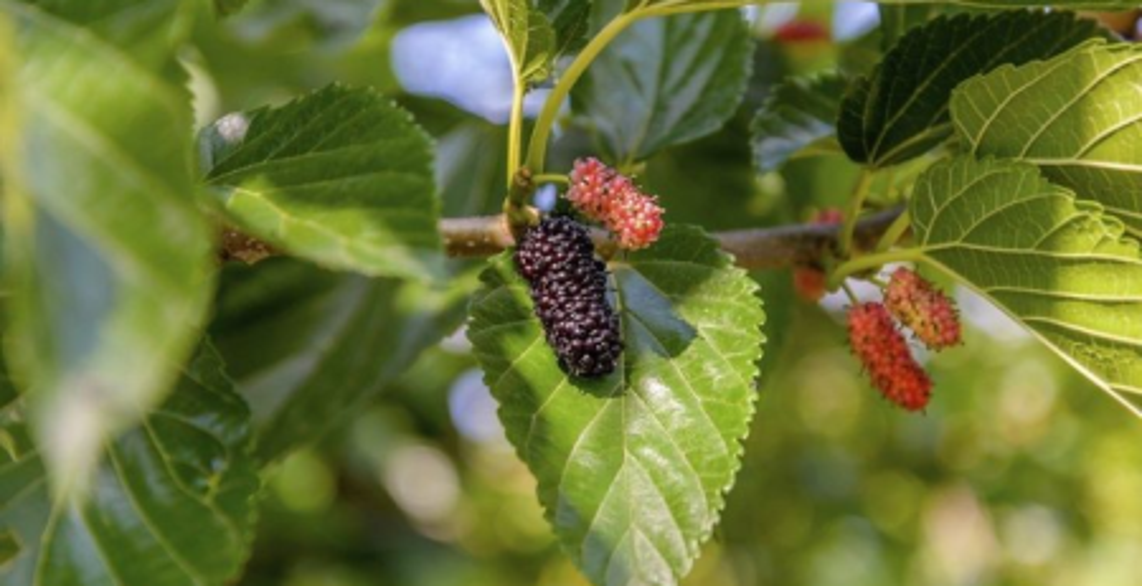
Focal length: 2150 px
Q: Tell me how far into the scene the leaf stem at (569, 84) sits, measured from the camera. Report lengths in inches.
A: 11.9in
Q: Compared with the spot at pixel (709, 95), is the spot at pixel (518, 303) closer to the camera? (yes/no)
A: yes
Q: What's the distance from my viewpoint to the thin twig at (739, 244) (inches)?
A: 13.5in
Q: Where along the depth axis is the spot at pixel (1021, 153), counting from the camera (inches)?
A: 12.3in
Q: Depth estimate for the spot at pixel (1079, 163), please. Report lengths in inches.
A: 12.2in
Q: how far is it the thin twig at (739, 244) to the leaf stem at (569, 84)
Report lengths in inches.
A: 2.1in
